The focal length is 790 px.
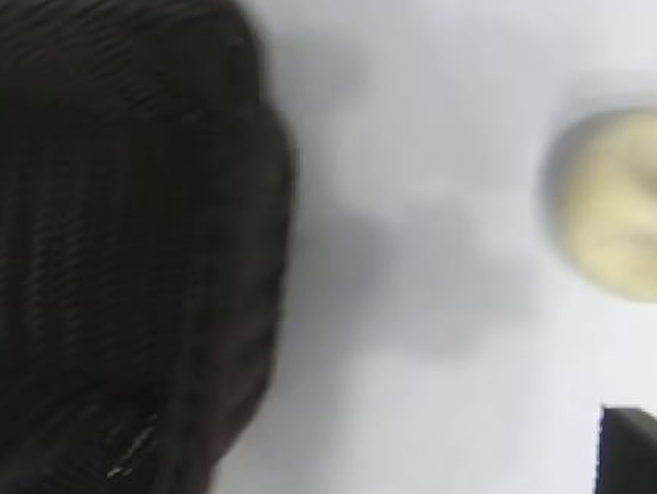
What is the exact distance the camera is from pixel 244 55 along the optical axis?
0.224 metres

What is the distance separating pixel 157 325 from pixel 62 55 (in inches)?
4.58

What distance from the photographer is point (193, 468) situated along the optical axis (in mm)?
219

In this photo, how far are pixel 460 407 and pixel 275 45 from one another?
0.171m

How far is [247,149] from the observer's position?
8.85 inches

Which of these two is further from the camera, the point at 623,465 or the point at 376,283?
the point at 376,283

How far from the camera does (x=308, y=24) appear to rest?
0.343 m

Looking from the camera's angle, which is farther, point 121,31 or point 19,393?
point 19,393

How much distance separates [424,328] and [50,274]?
0.175 metres

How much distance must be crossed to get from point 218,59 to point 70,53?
98 millimetres

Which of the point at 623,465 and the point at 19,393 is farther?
the point at 19,393

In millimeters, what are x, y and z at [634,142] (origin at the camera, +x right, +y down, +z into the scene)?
(102, -35, 266)

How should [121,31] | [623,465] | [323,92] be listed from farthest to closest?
[323,92]
[121,31]
[623,465]

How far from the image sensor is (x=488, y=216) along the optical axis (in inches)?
12.10

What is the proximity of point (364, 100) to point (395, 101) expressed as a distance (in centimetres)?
1.3

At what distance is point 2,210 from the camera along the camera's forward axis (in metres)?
0.380

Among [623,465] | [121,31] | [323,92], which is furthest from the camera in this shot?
[323,92]

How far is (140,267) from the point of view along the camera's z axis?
0.351 meters

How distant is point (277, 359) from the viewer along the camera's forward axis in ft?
1.080

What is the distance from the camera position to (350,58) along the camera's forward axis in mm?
334

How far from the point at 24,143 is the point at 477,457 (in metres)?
0.251

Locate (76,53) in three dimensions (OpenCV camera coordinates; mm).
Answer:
(-92, -71, 298)

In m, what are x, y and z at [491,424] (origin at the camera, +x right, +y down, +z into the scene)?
(0.061, 0.067, 0.298)
